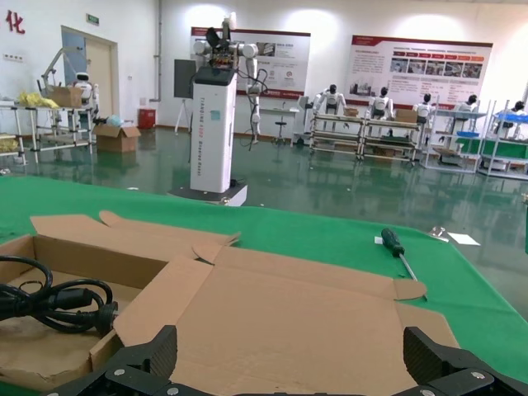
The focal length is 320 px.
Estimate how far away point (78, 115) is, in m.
4.908
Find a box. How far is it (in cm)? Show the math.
Pixel: (114, 139)
Edges: (98, 137), (137, 140)
Apparent size = √((137 − 98)² + (140 − 137)²) = 39 px
True size ≈ 60.7 cm
Depth = focal length × true size ÷ apparent size = 320 × 60.7 ÷ 39 = 498.1 cm
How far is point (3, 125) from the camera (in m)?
4.273
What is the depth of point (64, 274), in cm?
47.9
